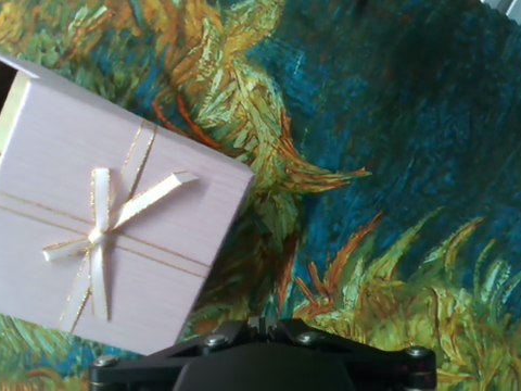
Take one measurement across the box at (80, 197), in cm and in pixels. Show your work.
Real span: about 15.2 cm
Edges: (26, 320), (120, 108)
Apparent span = sqrt((120 - 26)^2 + (320 - 108)^2) = 232 px
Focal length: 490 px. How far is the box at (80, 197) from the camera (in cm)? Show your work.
Depth = focal length * real span / apparent span = 490 * 15.2 / 232 = 32.1 cm
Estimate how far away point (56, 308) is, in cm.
32.7
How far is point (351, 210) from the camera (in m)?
0.388
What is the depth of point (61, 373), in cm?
41.8
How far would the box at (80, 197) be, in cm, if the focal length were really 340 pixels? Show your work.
Depth = focal length * real span / apparent span = 340 * 15.2 / 232 = 22.3 cm
